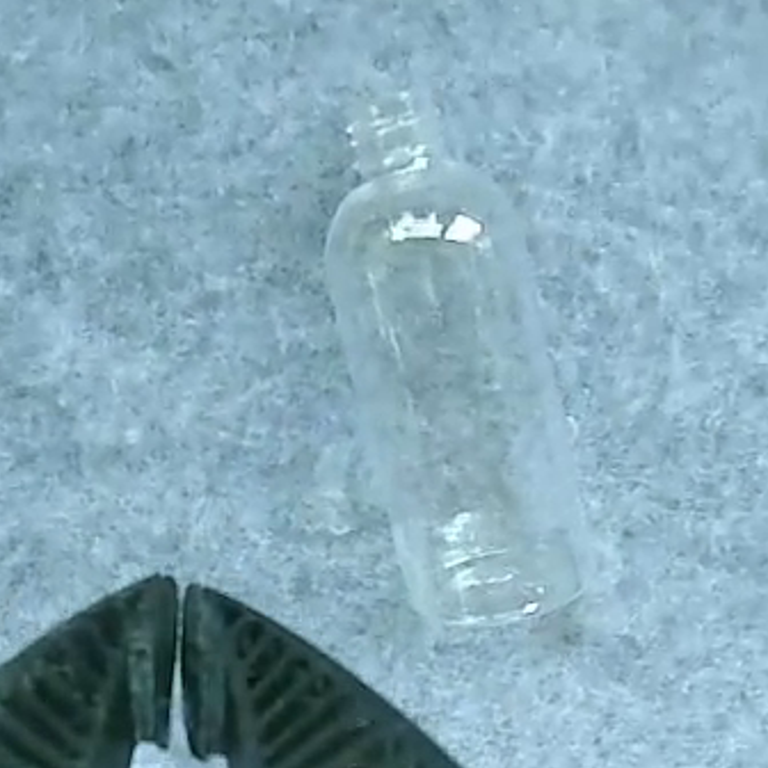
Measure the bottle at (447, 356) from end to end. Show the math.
True size ≈ 12.9 cm
Edge pixels: (390, 97), (506, 622)
Size in the image = sqrt((506 - 390)^2 + (622 - 97)^2) = 538 px
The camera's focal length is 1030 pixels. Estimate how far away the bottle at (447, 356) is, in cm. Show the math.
Depth = focal length * true size / size in the image = 1030 * 12.9 / 538 = 24.7 cm
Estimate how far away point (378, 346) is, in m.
0.241
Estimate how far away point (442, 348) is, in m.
0.242
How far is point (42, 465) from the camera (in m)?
0.246
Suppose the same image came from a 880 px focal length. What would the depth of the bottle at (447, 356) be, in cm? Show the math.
Depth = focal length * true size / size in the image = 880 * 12.9 / 538 = 21.1 cm
